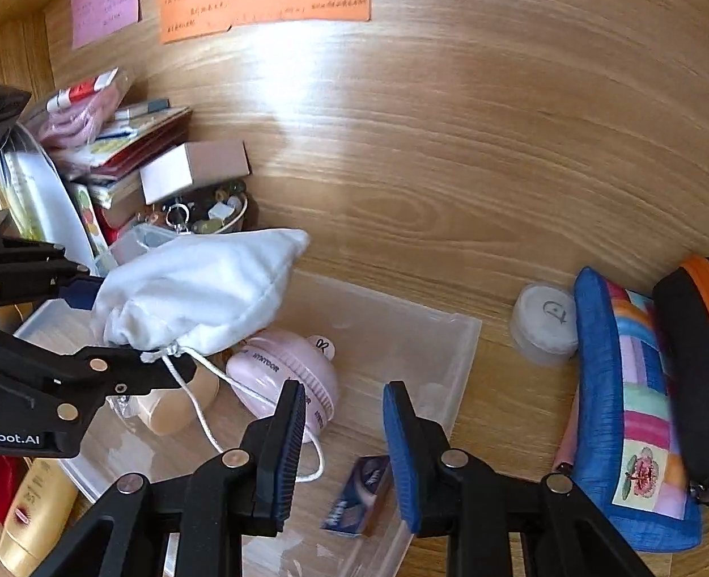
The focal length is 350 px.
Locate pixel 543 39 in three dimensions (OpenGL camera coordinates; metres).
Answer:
(0.122, 0.161, -0.158)

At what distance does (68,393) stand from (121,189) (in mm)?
234

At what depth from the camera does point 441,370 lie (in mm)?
194

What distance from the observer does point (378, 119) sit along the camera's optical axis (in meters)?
0.240

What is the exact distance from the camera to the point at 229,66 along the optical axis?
0.802ft

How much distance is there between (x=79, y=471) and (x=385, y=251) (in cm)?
30.3

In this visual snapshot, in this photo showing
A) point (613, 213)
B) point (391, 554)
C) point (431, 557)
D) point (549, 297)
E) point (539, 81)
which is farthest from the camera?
point (549, 297)

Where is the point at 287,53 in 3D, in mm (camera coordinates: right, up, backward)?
(-50, 184, -225)

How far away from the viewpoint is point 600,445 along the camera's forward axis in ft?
0.439

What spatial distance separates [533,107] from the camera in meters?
0.191

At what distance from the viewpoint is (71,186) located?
0.767 feet

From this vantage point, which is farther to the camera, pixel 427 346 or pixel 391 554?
pixel 427 346

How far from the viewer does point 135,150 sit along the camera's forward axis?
0.798ft

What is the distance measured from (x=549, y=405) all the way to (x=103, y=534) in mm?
259

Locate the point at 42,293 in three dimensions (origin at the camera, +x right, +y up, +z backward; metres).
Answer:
(-0.153, 0.000, -0.121)

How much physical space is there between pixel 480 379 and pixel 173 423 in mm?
207

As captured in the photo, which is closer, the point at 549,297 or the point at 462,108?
the point at 462,108

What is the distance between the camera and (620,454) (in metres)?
0.123

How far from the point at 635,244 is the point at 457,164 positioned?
15.8 centimetres

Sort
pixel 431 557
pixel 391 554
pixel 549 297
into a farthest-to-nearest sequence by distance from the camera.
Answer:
1. pixel 549 297
2. pixel 431 557
3. pixel 391 554

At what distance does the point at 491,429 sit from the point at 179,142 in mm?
368

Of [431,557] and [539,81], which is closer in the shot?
[431,557]

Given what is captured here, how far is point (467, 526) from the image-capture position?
5.3 cm
